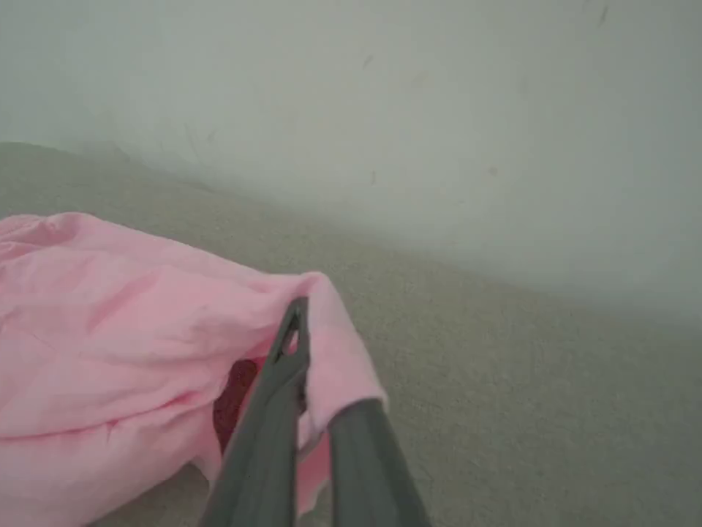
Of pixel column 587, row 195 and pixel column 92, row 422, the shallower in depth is pixel column 92, row 422.
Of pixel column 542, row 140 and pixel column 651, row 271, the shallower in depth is pixel column 542, row 140.
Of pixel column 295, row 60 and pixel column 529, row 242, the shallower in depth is pixel column 295, row 60.
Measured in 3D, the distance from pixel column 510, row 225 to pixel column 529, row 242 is 3.3cm.
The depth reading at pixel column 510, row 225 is 43.7cm.
